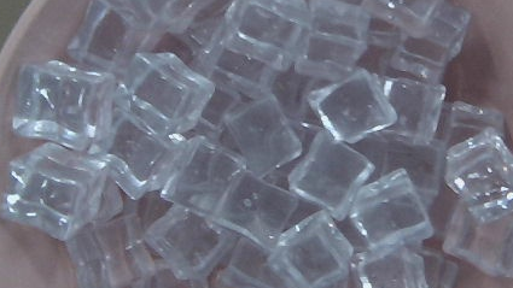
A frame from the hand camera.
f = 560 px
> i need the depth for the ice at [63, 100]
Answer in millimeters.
173 millimeters
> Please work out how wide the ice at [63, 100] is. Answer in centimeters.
2.8 centimeters
